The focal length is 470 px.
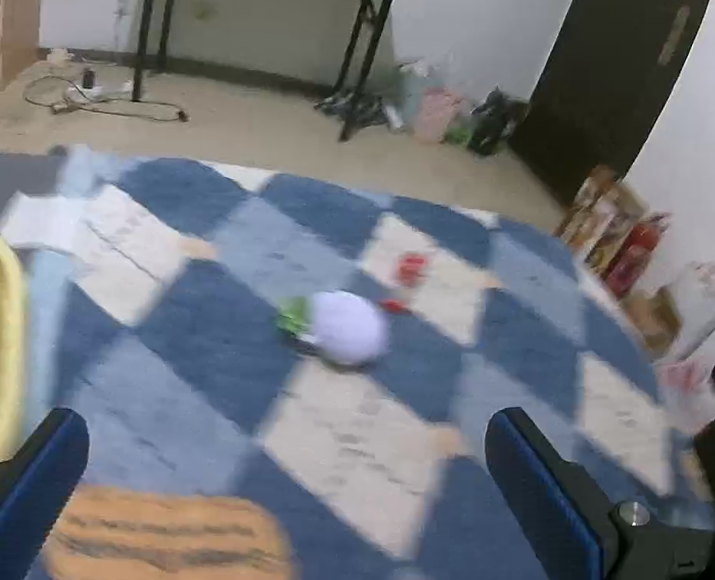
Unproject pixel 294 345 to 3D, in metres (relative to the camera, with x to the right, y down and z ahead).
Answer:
(-0.046, 0.041, 0.347)

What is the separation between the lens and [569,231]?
1.471m

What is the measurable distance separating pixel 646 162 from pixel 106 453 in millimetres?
1858

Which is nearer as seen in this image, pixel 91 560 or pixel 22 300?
pixel 91 560

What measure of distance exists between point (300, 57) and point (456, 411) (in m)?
1.846

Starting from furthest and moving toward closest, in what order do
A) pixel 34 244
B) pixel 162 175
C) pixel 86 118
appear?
1. pixel 86 118
2. pixel 162 175
3. pixel 34 244

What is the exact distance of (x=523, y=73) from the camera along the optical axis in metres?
2.050

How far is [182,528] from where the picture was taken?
0.229m

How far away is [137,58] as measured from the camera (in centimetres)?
135.0

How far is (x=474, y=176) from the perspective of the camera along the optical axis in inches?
74.74

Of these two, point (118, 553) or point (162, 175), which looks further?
point (162, 175)

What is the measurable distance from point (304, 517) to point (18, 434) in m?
0.176

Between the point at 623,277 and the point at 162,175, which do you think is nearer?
the point at 162,175

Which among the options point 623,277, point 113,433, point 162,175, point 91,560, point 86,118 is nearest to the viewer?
point 91,560

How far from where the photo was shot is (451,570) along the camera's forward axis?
26.6cm

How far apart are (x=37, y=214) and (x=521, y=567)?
477 millimetres

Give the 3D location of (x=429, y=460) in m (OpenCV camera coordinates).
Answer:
(0.053, 0.120, 0.320)

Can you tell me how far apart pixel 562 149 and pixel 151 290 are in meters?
2.039

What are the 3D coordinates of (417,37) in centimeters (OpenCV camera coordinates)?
(29.5, -108.8, 185.1)

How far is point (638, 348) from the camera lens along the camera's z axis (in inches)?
20.28

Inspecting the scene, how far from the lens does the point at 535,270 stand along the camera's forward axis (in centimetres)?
53.0

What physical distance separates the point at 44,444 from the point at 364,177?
1.542 metres

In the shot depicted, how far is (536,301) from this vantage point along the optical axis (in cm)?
49.2
